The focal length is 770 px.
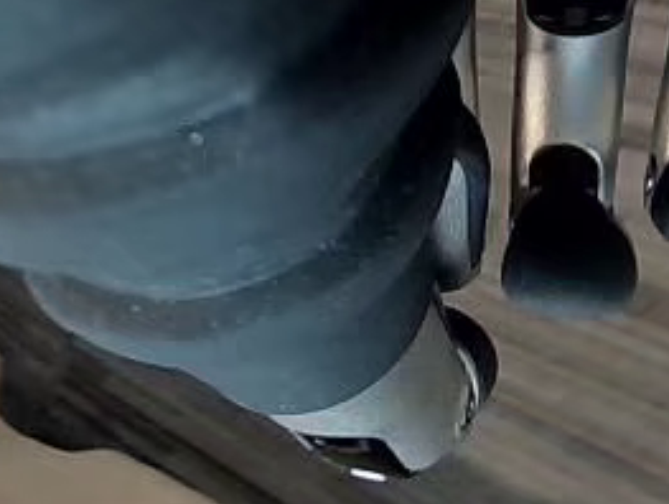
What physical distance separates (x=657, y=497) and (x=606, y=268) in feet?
1.769

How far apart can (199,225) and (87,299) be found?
0.056 feet

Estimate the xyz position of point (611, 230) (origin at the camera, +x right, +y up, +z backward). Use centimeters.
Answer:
(4.6, 0.4, -12.2)

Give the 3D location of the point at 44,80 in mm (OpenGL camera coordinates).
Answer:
(-18, 11, -53)

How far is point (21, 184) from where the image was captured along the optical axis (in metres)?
0.061

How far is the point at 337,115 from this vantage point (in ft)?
0.202

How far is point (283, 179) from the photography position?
0.205ft

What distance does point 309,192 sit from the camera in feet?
0.212

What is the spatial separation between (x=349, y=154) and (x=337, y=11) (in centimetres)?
1.2

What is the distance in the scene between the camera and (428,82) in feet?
0.224

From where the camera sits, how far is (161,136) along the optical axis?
58 millimetres

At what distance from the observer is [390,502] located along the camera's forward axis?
0.732 m

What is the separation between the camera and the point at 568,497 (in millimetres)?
626

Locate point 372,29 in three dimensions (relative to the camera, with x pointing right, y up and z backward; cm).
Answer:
(0.3, 1.8, -6.1)

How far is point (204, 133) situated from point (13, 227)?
17 mm

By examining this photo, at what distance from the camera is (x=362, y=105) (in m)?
0.063
